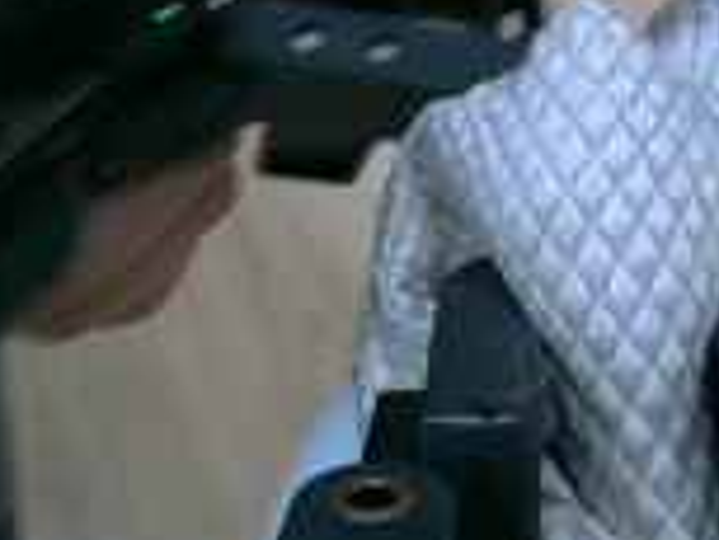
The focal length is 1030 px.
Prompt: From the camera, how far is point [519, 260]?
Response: 86 mm.

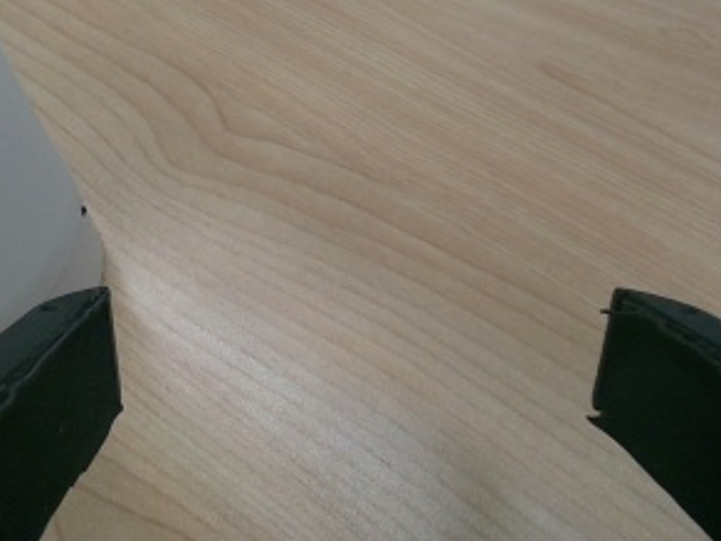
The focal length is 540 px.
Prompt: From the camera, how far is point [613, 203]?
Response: 185 mm.

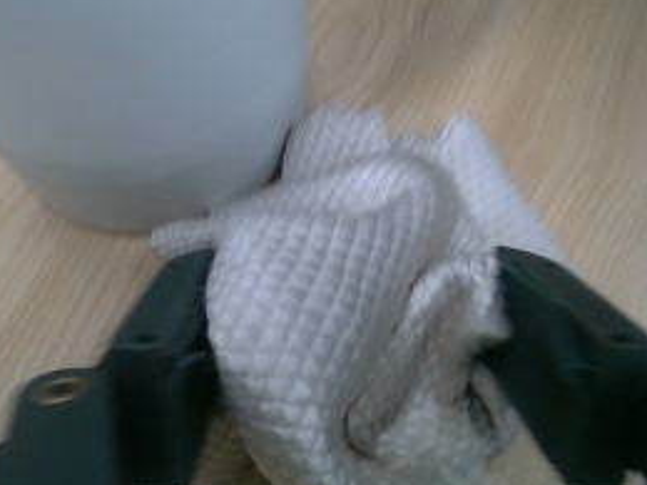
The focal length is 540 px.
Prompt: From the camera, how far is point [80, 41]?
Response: 83 mm.

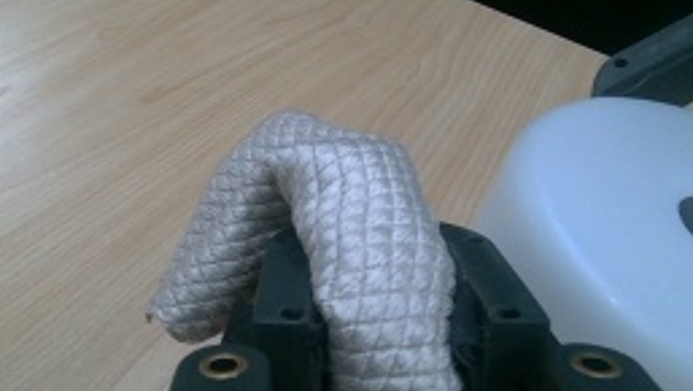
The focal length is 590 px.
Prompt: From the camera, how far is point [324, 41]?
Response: 377 mm.

